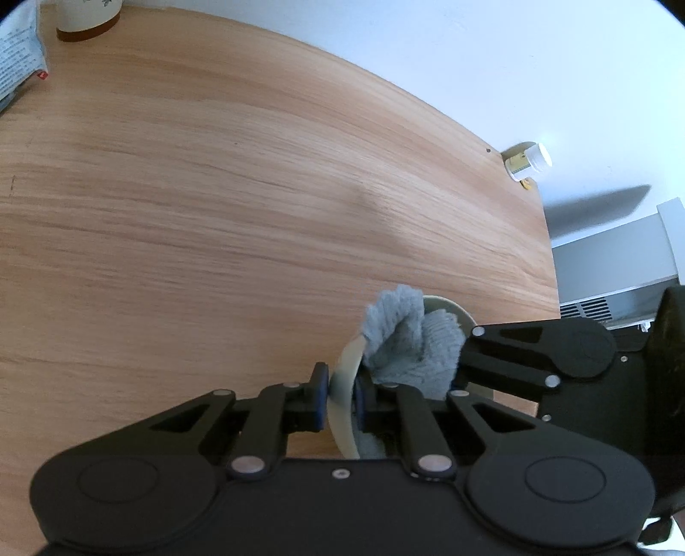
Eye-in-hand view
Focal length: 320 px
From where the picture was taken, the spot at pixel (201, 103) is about 7.3 inches away.
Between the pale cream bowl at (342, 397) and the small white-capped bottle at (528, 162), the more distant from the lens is the small white-capped bottle.
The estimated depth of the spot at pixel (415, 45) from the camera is 10.0 inches.
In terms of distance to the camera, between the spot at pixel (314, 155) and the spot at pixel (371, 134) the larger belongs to the spot at pixel (371, 134).
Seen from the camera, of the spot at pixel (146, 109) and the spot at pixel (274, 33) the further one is the spot at pixel (274, 33).
